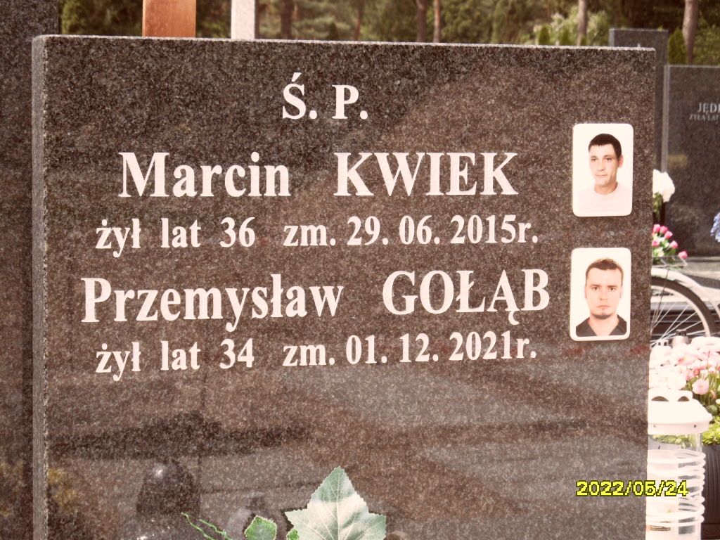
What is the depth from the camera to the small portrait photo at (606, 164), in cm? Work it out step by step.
Opposite edges: (602, 123), (602, 216)
Actual span across the line of sight ≈ 12.0 cm
Apparent span = 216 - 123 = 93 px
Focal length ≈ 2080 px
Depth = focal length × actual span / apparent span = 2080 × 12.0 / 93 = 268.4 cm
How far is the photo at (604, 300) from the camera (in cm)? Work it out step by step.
Opposite edges: (601, 247), (600, 340)
Actual span across the line of sight ≈ 12.1 cm
Apparent span = √((601 - 600)² + (340 - 247)²) = 93 px
Depth = focal length × actual span / apparent span = 2080 × 12.1 / 93 = 270.6 cm
